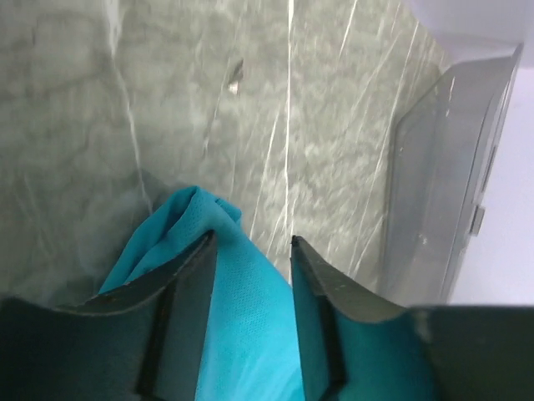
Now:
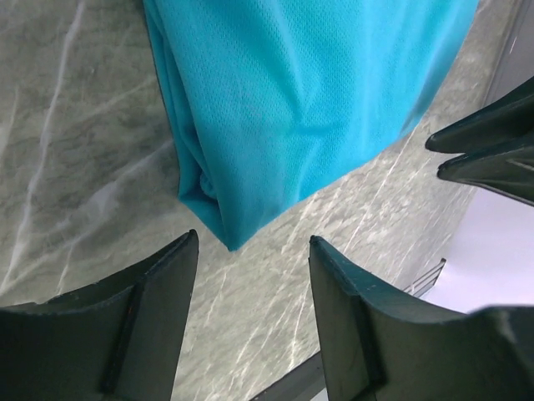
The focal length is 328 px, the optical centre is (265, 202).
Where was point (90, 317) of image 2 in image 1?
on the gripper
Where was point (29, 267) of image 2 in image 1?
out of view
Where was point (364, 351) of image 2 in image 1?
on the gripper
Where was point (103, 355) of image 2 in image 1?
on the gripper
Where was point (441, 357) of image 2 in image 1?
on the gripper
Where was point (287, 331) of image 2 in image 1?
out of view
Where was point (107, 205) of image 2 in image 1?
out of view
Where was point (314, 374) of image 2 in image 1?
out of view
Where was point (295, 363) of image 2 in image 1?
out of view
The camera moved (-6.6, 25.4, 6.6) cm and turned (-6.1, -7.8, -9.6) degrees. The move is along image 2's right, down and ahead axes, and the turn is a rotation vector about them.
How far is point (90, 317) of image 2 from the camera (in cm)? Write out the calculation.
Same point in image 1: it moves with the camera, so can't triangulate
Depth ≈ 6.1 cm
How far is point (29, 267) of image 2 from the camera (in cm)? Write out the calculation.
Same point in image 1: out of view, so can't triangulate
Depth ≈ 13.4 cm
